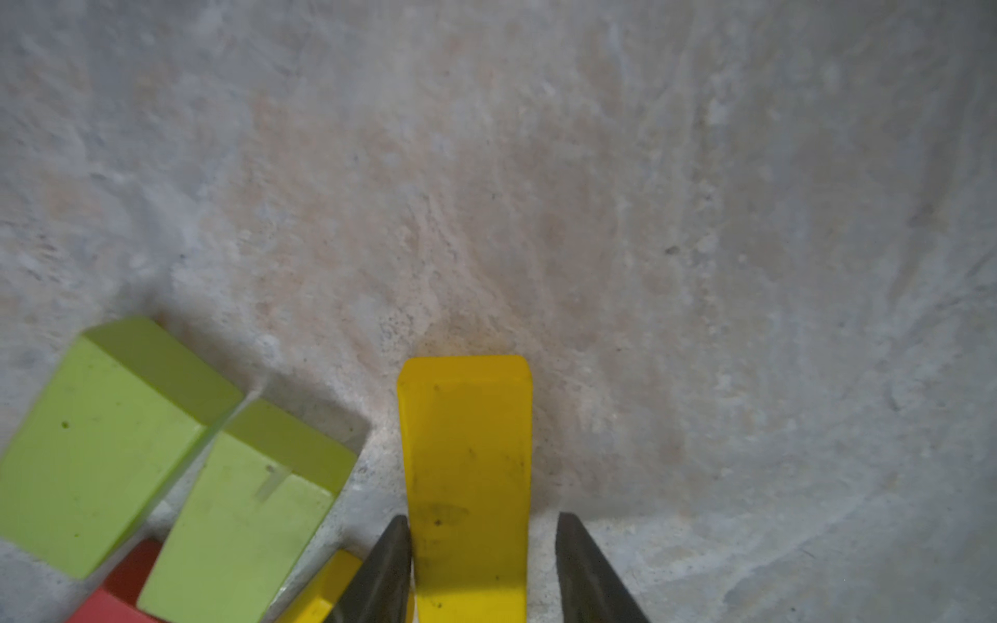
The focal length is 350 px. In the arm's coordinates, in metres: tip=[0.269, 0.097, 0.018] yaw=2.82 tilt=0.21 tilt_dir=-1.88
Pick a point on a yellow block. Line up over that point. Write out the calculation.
Yellow block: pixel (466, 458)
Where the gripper would land: (488, 524)
Gap right in the image ≈ -0.004 m
Gap up in the image ≈ 0.026 m
Image right, in the arm's axes = (cos(yaw), sin(yaw)) = (cos(2.82), sin(2.82)) = (-0.949, 0.316)
Image up, in the arm's axes = (-sin(yaw), cos(yaw)) = (-0.316, -0.949)
Move = gap right × image right + gap up × image up = -0.004 × (-0.949, 0.316) + 0.026 × (-0.316, -0.949) = (-0.004, -0.026) m
Target = tip + move = (0.269, 0.097) + (-0.004, -0.026) = (0.265, 0.071) m
Length of the move = √((-0.004)² + (-0.026)²) = 0.026 m
Lined up to begin with (within 0.02 m)? 0.026 ≥ 0.02, so no
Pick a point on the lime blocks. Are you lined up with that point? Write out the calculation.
Lime blocks: pixel (108, 447)
Where the gripper would land: (488, 524)
Gap right in the image ≈ -0.085 m
Gap up in the image ≈ 0.028 m
Image right, in the arm's axes = (cos(yaw), sin(yaw)) = (cos(2.82), sin(2.82)) = (-0.949, 0.316)
Image up, in the arm's axes = (-sin(yaw), cos(yaw)) = (-0.316, -0.949)
Move = gap right × image right + gap up × image up = -0.085 × (-0.949, 0.316) + 0.028 × (-0.316, -0.949) = (0.072, -0.053) m
Target = tip + move = (0.269, 0.097) + (0.072, -0.053) = (0.341, 0.044) m
Length of the move = √(0.072² + (-0.053)²) = 0.089 m
Lined up (within 0.02 m)? 0.089 ≥ 0.02, so no
